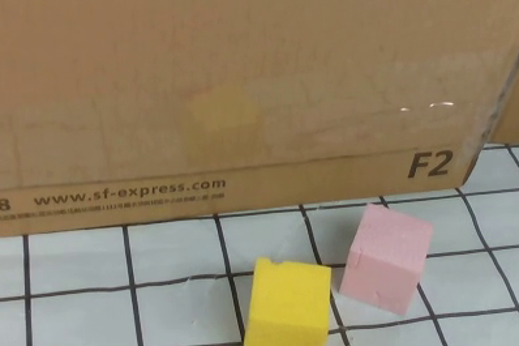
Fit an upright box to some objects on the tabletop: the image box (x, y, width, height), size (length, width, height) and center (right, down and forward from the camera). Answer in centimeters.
- pink cube: [340, 205, 93, 110], [3.7, 3.6, 3.7], [6.6, 4.8, 40.9] cm

